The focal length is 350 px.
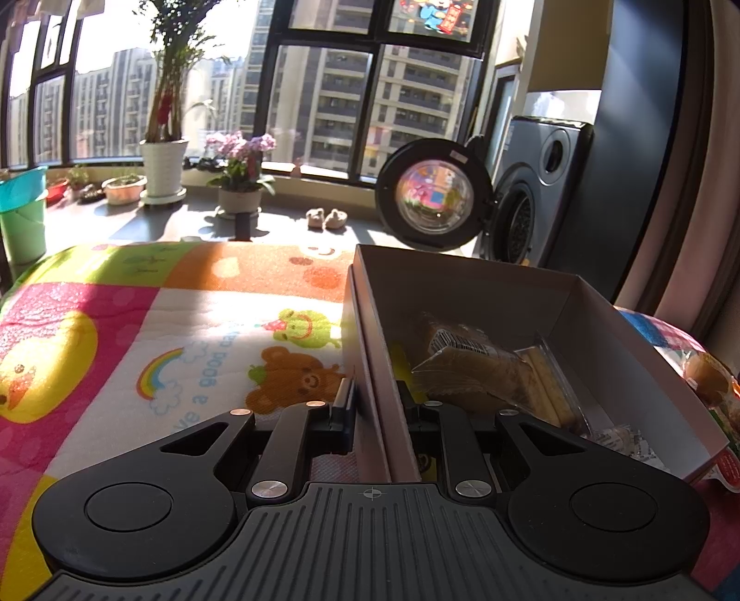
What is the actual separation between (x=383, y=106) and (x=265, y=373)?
2.20 m

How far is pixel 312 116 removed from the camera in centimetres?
201.6

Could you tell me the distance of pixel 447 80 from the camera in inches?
73.49

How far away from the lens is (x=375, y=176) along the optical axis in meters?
2.21

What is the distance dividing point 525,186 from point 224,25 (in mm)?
2157

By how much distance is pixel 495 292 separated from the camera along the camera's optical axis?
0.25 m

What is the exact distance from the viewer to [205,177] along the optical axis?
2.03 meters

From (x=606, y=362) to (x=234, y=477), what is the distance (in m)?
0.26

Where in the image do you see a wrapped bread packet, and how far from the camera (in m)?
[467, 364], 0.156 m

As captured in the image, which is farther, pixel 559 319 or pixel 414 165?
pixel 414 165

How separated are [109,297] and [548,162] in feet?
3.69

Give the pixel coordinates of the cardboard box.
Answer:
(601, 333)

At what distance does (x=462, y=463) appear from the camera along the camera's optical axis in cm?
6.7

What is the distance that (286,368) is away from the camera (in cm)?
20.7

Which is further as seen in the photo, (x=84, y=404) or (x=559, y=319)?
(x=559, y=319)

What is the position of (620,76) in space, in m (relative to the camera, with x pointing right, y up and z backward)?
(0.628, 0.576, -0.552)

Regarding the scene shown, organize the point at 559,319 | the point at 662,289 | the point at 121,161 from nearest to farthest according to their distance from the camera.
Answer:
the point at 559,319, the point at 662,289, the point at 121,161

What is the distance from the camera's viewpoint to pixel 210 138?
5.396 ft

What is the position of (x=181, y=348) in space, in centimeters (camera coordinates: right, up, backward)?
(-12.9, -3.0, -21.0)

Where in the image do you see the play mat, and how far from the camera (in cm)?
(138, 323), 22.5 cm
